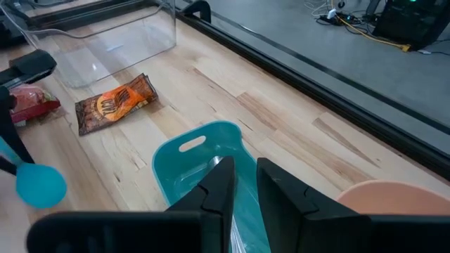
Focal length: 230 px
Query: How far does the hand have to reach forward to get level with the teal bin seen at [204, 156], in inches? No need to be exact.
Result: 6 in.
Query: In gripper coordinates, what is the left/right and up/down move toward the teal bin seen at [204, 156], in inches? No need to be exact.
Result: 1 in to the left / 3 in down.
